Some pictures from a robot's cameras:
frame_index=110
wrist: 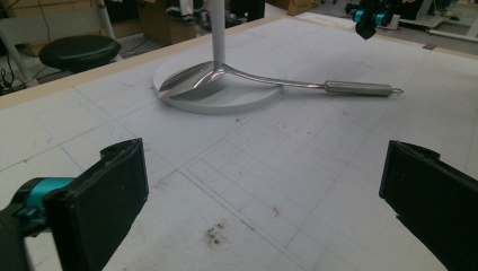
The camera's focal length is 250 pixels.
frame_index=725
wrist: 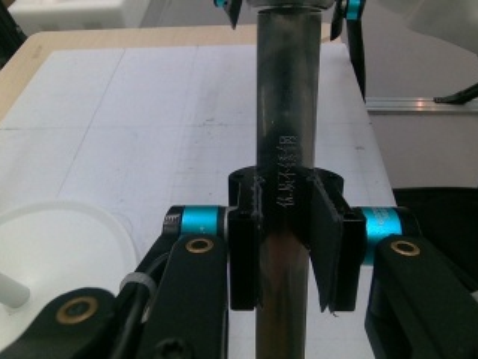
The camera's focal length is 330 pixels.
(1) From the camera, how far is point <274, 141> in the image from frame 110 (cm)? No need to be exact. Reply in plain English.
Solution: That's 28 centimeters.
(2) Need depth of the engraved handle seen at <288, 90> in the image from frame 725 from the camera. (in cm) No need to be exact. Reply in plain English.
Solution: The camera is 9 centimeters from the engraved handle seen at <288, 90> in the image from frame 725.
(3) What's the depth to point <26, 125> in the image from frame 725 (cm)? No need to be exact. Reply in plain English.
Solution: I'd estimate 45 centimeters.
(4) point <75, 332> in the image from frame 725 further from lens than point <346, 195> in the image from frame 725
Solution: no
